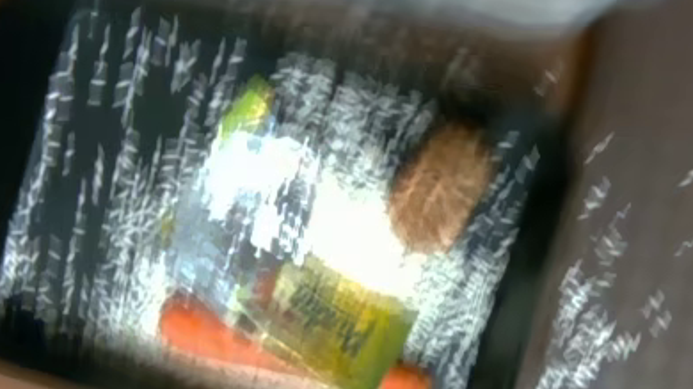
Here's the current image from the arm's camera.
**In this picture, how far from the camera is the spot at 47,247?
[1] 312 millimetres
[2] 563 millimetres
[3] 172 millimetres**
[1] 312 millimetres

**What is the Euclidean distance between the spot at 47,102 and the spot at 327,87?
[1] 146 millimetres
[2] 40 millimetres
[3] 76 millimetres**
[1] 146 millimetres

**depth of the spot at 47,102
[1] 685 millimetres
[2] 313 millimetres
[3] 143 millimetres**
[2] 313 millimetres

**What's the distance from my viewpoint to the spot at 521,370?
[1] 1207 millimetres
[2] 137 millimetres
[3] 283 millimetres
[4] 585 millimetres**
[3] 283 millimetres

**Where along the depth axis is the spot at 52,261, counting from the camera?
[1] 311 millimetres
[2] 552 millimetres
[3] 1742 millimetres
[4] 981 millimetres**
[1] 311 millimetres

**I want to know how far the spot at 327,87 is from the camera.
[1] 769 millimetres
[2] 479 millimetres
[3] 1234 millimetres
[4] 298 millimetres**
[4] 298 millimetres

